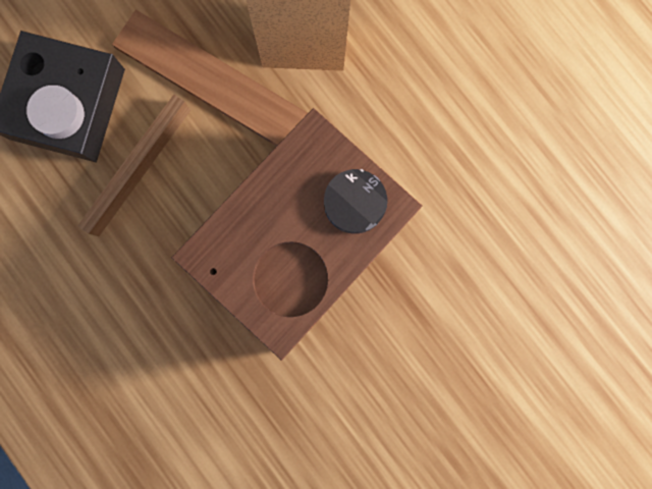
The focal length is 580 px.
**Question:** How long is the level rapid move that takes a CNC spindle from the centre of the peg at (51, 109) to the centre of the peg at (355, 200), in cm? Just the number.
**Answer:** 20.1

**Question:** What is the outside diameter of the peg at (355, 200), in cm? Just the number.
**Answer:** 3.5

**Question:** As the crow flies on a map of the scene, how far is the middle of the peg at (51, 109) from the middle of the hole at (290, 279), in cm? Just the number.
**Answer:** 18.8

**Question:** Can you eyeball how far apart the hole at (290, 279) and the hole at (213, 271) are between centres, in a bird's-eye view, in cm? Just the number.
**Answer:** 4.3

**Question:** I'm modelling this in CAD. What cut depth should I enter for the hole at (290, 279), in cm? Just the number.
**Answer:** 0.8

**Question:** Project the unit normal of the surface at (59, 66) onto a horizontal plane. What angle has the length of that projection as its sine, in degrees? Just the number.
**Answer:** 0

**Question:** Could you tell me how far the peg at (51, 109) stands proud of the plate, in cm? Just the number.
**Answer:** 1.1

